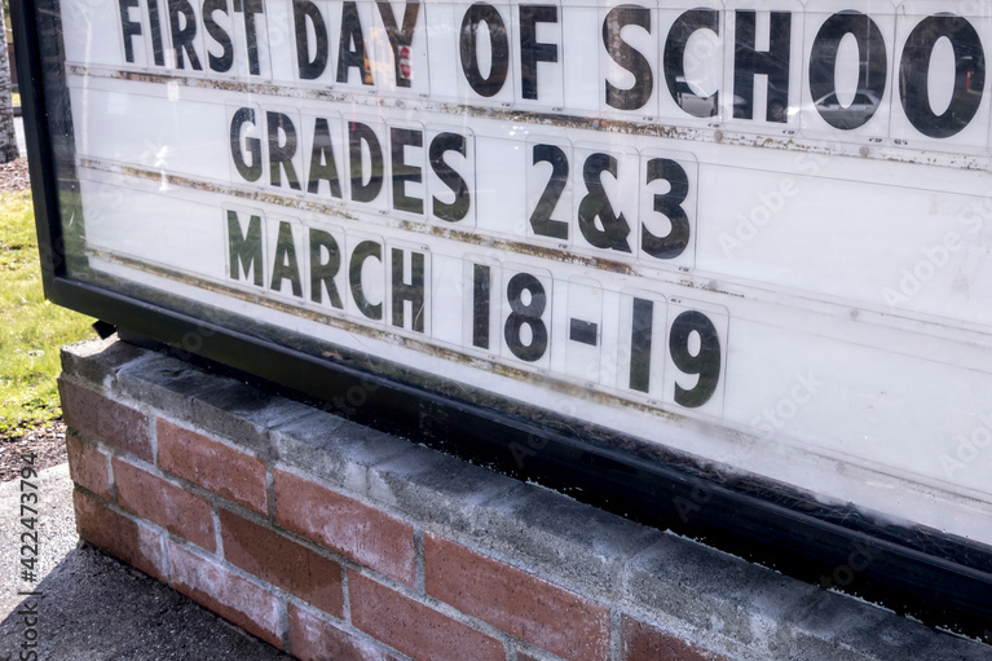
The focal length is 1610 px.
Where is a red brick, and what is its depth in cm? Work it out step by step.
Position in the image: (520, 604)
Edge pixels: (426, 555), (609, 648)
Size in pixels = √((609 - 426)² + (648 - 555)²) = 205 px
Physical size ≈ 21.5 cm
Depth = focal length · physical size / size in pixels = 1610 · 21.5 / 205 = 168.9 cm
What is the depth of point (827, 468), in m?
1.451
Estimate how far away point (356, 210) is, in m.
1.790
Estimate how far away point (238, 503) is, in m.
1.986
